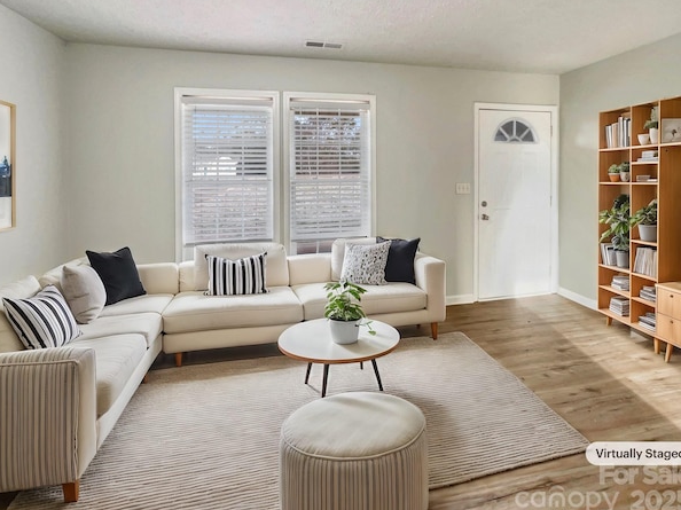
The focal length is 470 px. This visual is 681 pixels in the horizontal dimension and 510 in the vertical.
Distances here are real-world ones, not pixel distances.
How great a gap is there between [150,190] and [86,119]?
2.61ft

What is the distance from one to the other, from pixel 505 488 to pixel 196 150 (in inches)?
147

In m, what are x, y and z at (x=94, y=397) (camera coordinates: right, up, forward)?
(-1.05, -0.61, 2.05)

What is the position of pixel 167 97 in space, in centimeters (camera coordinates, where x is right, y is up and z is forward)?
(-156, 142, 433)

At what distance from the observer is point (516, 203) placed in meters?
5.24

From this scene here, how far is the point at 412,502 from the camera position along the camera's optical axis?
5.50 feet

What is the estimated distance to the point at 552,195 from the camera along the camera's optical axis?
5339mm

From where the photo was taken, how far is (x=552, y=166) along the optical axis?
209 inches

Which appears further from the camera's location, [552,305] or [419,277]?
[552,305]

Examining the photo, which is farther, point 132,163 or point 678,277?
point 132,163

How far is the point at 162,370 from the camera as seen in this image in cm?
341

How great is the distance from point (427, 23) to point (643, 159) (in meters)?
2.09

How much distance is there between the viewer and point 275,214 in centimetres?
462

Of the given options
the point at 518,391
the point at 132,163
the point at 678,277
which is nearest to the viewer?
the point at 518,391

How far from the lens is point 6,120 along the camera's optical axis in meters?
3.25

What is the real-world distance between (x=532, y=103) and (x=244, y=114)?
10.2 feet

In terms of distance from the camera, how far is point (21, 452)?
1.89 m

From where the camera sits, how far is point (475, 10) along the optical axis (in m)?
3.33

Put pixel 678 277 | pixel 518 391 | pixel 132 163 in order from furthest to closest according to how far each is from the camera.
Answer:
pixel 132 163
pixel 678 277
pixel 518 391

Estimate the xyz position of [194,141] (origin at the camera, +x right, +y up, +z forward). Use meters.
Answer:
(-1.36, 1.06, 4.44)

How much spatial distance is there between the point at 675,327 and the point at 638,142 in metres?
1.58

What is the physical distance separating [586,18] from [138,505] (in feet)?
13.5

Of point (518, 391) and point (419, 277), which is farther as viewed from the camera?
point (419, 277)
